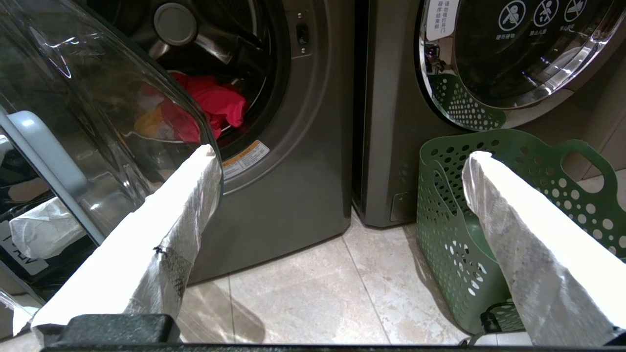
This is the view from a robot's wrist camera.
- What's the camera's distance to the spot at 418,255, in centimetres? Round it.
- Somewhere near 86 cm.
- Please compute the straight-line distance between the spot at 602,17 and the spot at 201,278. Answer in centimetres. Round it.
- The distance is about 108 cm.
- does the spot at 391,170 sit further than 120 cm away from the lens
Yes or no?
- no
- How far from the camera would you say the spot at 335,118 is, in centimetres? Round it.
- The spot at 335,118 sits about 66 cm away.
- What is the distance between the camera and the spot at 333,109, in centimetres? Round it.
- About 65 cm.
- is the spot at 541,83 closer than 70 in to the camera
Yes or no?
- yes
